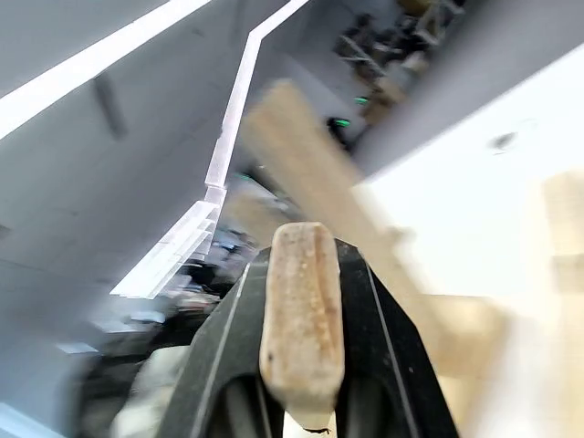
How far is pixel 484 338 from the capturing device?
0.192 metres

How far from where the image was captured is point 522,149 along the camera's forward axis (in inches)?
11.87

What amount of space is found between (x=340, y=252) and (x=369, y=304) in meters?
0.018

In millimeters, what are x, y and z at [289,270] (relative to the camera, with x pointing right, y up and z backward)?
(-2, -9, -65)

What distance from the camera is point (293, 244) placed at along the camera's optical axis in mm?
70

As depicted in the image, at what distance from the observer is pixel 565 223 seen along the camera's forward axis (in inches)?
8.12

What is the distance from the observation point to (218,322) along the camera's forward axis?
6.1 cm

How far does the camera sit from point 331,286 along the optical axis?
0.062m

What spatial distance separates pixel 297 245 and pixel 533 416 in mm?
194

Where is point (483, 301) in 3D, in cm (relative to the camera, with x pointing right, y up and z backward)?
(13.6, -5.1, -20.5)

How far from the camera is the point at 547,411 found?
15.4 centimetres

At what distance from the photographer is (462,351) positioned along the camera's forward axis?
196 millimetres

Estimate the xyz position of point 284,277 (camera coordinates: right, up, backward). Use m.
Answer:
(-0.003, -0.010, -0.063)

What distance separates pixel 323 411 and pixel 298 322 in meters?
0.021

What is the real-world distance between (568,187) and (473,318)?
0.452ft

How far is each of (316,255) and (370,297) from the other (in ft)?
0.052

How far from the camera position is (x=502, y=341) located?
0.194 metres
